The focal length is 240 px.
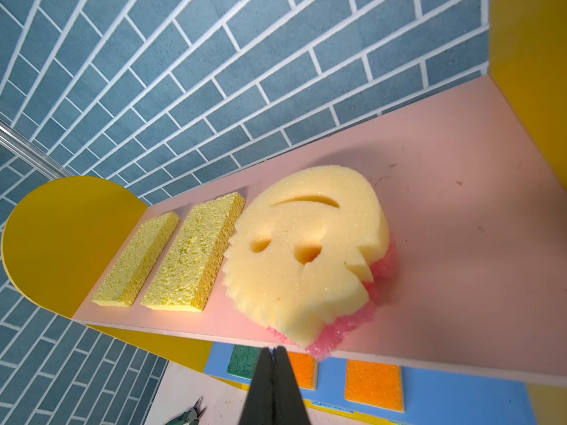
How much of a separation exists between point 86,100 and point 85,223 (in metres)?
0.267

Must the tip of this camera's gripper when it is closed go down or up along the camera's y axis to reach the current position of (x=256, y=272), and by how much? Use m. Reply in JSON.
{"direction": "up", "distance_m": 0.025}

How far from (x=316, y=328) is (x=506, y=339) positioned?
7.6 cm

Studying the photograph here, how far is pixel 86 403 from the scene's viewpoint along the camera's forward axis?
0.583 meters

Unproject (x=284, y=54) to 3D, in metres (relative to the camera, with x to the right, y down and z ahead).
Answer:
(0.000, -0.212, 0.353)

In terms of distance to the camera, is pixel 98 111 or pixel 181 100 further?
pixel 98 111

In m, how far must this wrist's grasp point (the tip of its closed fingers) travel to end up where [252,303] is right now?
0.025

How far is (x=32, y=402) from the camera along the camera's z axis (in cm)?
50.2

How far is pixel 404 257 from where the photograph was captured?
14.1 cm

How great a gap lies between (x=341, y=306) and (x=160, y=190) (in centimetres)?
64.4

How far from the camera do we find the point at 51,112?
0.503 metres

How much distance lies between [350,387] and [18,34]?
2.439ft

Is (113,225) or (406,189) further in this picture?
(113,225)

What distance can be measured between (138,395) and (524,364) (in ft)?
3.071

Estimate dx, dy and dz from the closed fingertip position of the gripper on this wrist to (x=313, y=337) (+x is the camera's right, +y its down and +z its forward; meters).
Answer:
(0.019, -0.006, 0.006)

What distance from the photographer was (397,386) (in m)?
0.300

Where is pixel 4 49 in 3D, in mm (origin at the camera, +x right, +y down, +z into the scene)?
(-505, -276, 419)

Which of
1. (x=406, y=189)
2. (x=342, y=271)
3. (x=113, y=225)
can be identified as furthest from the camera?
(x=113, y=225)

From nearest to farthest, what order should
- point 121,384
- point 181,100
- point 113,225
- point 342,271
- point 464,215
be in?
1. point 342,271
2. point 464,215
3. point 113,225
4. point 181,100
5. point 121,384

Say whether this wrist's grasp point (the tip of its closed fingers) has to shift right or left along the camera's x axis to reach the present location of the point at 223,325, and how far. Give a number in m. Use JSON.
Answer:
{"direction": "left", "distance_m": 0.039}

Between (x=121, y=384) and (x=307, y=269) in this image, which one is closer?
(x=307, y=269)

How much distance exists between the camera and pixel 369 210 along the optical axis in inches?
4.49

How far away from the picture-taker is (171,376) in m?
0.692

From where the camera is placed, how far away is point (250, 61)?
1.201 ft

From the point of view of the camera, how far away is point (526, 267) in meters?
0.112

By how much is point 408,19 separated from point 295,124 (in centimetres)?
19.0

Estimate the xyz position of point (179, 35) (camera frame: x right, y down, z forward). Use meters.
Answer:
(-0.154, -0.244, 0.355)
